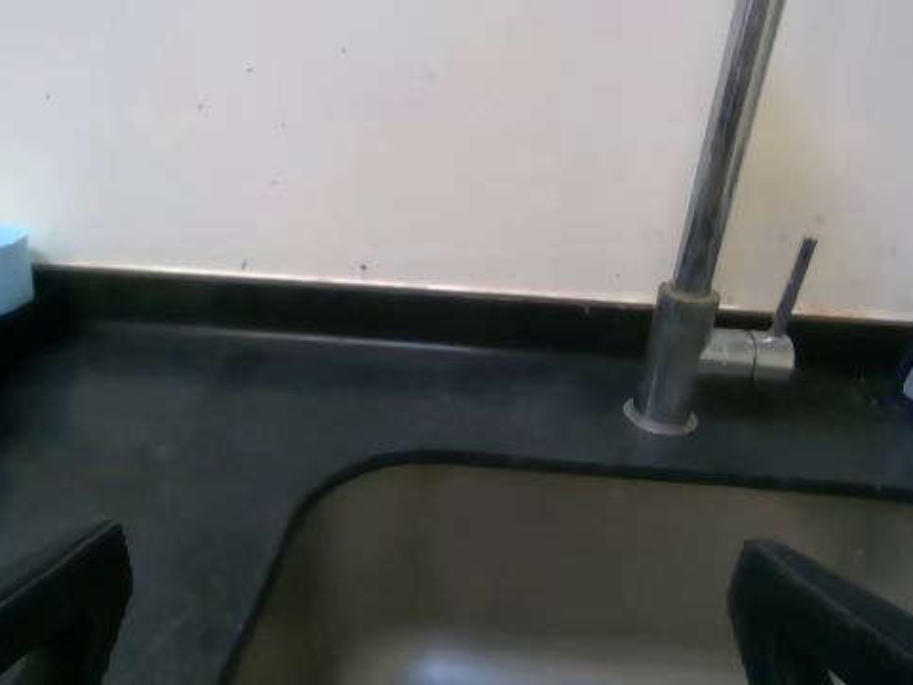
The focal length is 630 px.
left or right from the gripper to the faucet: right
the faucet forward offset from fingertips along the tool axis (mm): 271
